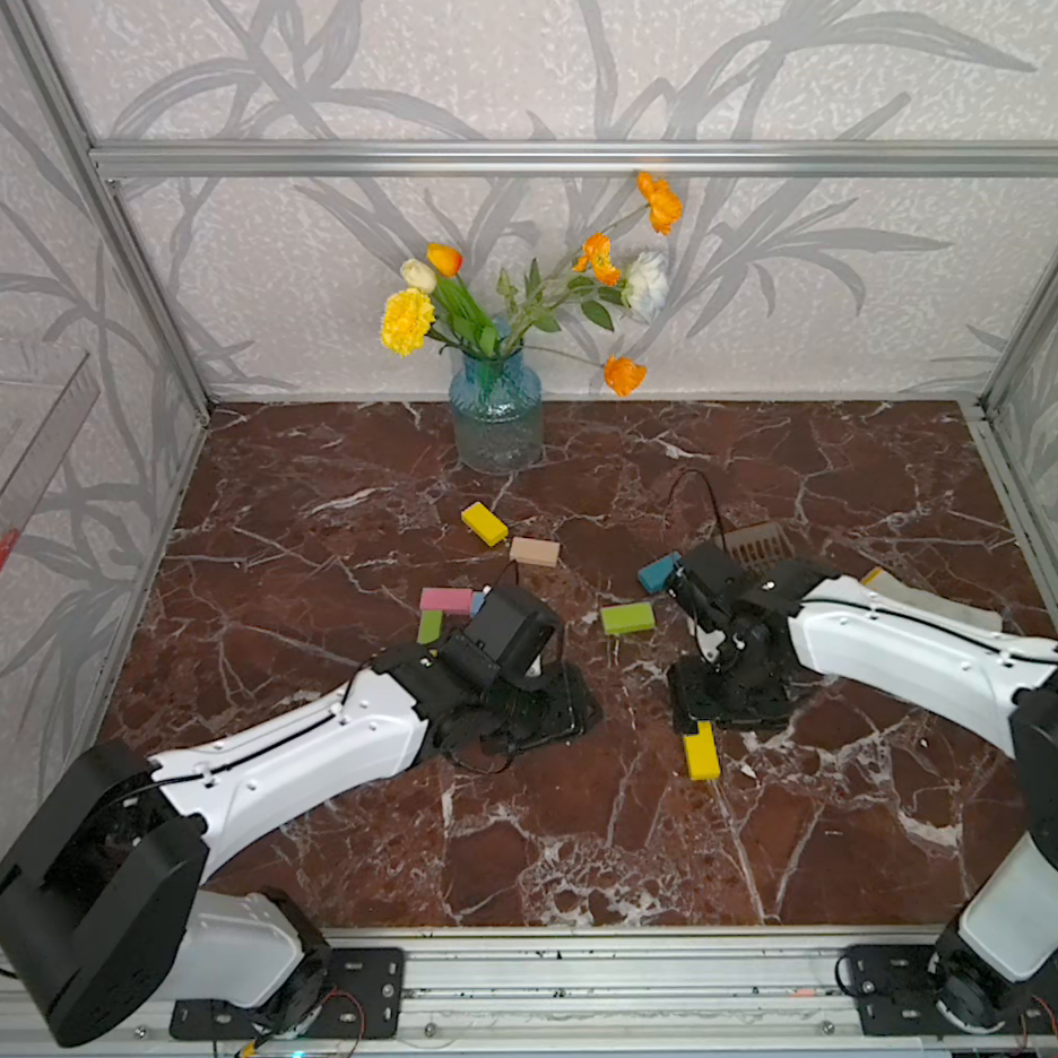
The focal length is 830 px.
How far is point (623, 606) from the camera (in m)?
1.013
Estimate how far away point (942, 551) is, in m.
1.075
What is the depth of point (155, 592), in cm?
103.3
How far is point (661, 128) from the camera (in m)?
0.963
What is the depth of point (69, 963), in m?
0.421
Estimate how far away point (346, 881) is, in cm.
82.0
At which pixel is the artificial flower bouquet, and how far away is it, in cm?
(426, 309), 92.4 cm
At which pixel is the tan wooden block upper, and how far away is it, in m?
(528, 552), 1.059 m
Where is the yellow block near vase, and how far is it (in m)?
(479, 518), 1.092 m
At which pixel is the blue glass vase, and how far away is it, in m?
(496, 405), 1.059 m
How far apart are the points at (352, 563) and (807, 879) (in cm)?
62.9
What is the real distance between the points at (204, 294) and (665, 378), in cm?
66.0
